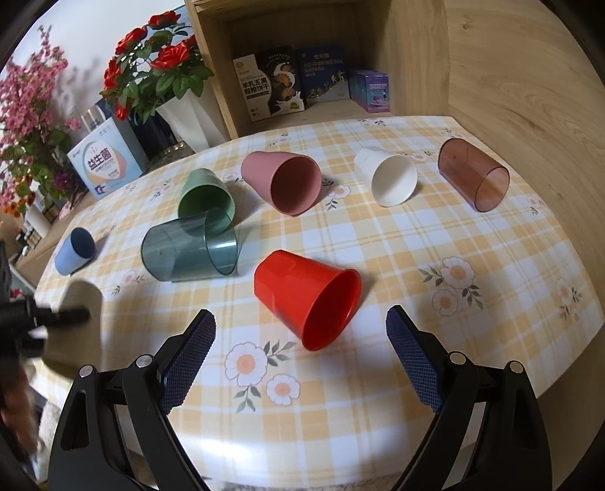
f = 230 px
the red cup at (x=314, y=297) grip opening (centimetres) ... 5.3
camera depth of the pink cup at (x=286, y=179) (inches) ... 11.8
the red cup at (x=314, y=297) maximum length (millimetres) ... 83
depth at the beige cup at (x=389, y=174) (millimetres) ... 262
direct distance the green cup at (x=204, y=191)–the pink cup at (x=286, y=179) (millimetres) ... 110
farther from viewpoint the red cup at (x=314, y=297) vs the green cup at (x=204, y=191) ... green cup
